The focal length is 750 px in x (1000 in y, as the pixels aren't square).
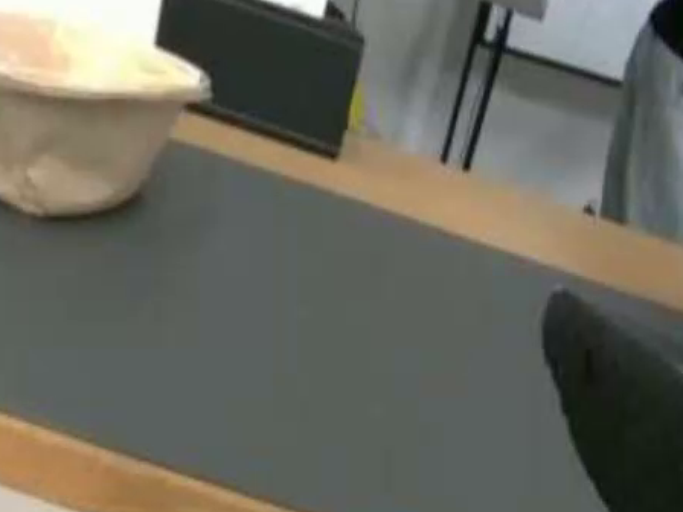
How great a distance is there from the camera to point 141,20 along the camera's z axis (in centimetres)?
86.2

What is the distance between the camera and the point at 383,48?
328.0 cm

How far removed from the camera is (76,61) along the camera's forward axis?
49.2cm

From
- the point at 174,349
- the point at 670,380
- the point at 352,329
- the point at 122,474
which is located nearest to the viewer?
the point at 670,380

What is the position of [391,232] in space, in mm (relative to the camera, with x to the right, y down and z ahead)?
(36, -13, 608)

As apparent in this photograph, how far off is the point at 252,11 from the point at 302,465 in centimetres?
48.1

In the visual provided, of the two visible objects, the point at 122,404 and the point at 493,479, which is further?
the point at 493,479

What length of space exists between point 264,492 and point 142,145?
0.650ft

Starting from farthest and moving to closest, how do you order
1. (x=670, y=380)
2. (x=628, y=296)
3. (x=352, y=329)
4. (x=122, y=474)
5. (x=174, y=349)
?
(x=628, y=296) > (x=352, y=329) > (x=174, y=349) > (x=122, y=474) > (x=670, y=380)

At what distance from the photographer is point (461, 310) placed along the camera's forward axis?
0.515m

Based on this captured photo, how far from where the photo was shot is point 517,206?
83.0cm

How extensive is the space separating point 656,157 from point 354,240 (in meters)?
1.078

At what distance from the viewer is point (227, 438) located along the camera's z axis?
0.985ft

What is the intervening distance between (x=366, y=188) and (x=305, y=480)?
1.370 ft

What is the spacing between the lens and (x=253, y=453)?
0.299 metres

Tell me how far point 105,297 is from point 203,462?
0.108 metres

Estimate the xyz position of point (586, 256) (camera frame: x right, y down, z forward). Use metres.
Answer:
(0.218, 0.002, 0.734)

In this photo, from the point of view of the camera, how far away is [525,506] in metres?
0.343

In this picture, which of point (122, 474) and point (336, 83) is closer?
point (122, 474)

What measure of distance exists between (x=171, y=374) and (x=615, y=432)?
0.238 m

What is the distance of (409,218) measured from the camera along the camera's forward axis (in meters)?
0.661

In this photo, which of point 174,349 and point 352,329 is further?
point 352,329

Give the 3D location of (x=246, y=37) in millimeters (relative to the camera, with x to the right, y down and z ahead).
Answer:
(-94, -158, 721)
